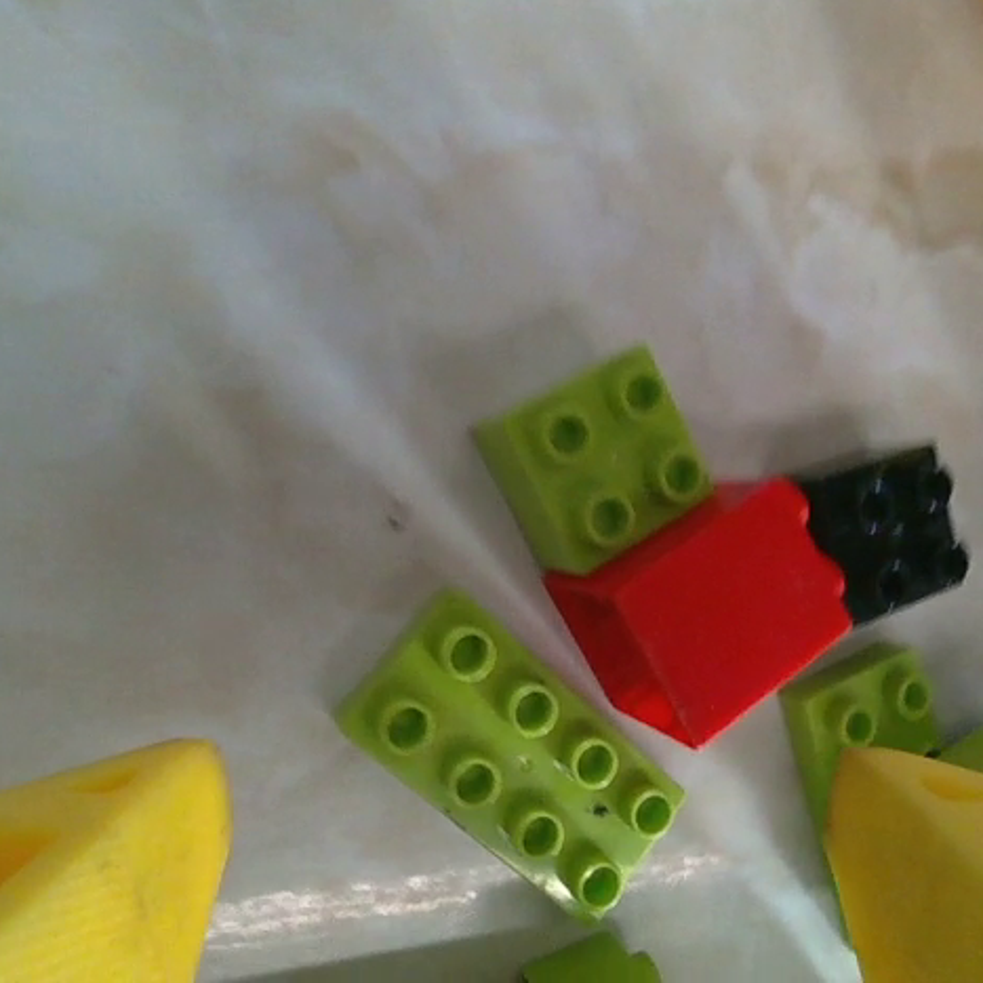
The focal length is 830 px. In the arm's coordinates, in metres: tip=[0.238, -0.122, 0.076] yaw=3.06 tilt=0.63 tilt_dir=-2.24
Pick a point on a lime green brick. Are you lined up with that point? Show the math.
Lime green brick: pixel (464, 714)
Where the gripper would land, going straight down: (415, 700)
Gap right in the picture ≈ 0.009 m
Gap up in the picture ≈ -0.003 m
Picture right, in the arm's axes = (cos(yaw), sin(yaw)) = (cos(3.06), sin(3.06)) = (-0.997, 0.082)
Picture up, in the arm's axes = (-sin(yaw), cos(yaw)) = (-0.082, -0.997)
Move = gap right × picture right + gap up × picture up = 0.009 × (-0.997, 0.082) + (-0.003) × (-0.082, -0.997) = (-0.009, 0.004) m
Goal = tip + move = (0.238, -0.122) + (-0.009, 0.004) = (0.229, -0.118) m
Length of the move = √((-0.009)² + 0.004²) = 0.010 m
Lined up (within 0.02 m)? 0.010 < 0.02, so yes
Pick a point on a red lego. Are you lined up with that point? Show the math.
Red lego: pixel (720, 605)
Where the gripper would land, going straight down: (415, 700)
Gap right in the picture ≈ 0.047 m
Gap up in the picture ≈ 0.017 m
Picture right, in the arm's axes = (cos(yaw), sin(yaw)) = (cos(3.06), sin(3.06)) = (-0.997, 0.082)
Picture up, in the arm's axes = (-sin(yaw), cos(yaw)) = (-0.082, -0.997)
Move = gap right × picture right + gap up × picture up = 0.047 × (-0.997, 0.082) + 0.017 × (-0.082, -0.997) = (-0.048, -0.013) m
Goal = tip + move = (0.238, -0.122) + (-0.048, -0.013) = (0.190, -0.135) m
Length of the move = √((-0.048)² + (-0.013)²) = 0.050 m
Lined up (within 0.02 m)? 0.050 ≥ 0.02, so no
